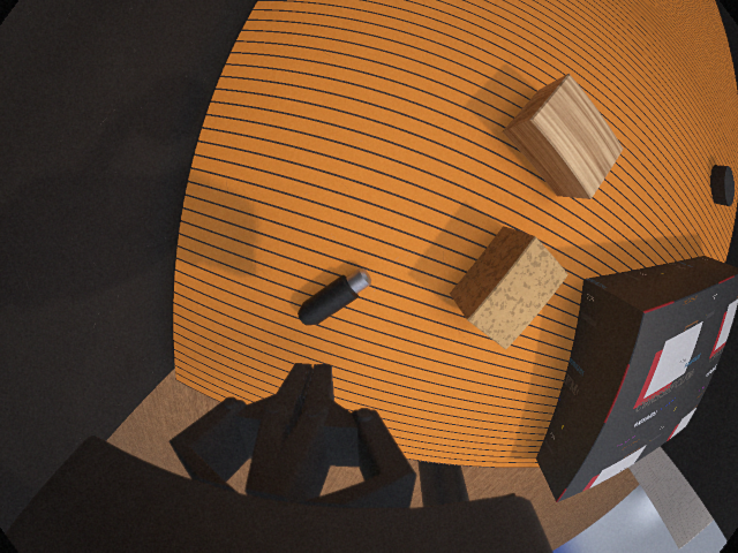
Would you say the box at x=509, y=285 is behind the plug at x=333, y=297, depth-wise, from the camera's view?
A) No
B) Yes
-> A
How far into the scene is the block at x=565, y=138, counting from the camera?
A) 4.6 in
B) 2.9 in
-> A
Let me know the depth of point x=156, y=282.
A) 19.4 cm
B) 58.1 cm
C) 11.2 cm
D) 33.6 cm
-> A
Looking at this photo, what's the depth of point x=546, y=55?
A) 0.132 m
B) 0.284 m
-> A
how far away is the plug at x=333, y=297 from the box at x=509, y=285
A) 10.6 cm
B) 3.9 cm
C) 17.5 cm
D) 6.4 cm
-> A
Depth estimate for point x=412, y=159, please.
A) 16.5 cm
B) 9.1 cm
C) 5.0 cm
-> A
